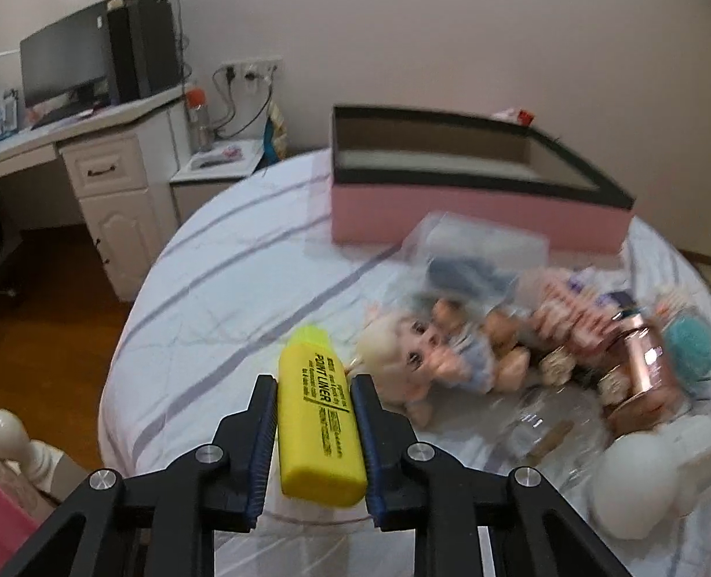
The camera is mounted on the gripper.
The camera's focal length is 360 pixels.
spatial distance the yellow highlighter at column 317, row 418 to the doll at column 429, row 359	6.9 cm
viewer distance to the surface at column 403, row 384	14.4 cm
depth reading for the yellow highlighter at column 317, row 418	8.5 cm
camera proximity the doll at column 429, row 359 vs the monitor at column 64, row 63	The doll
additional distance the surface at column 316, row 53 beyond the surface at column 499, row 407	99.4 cm
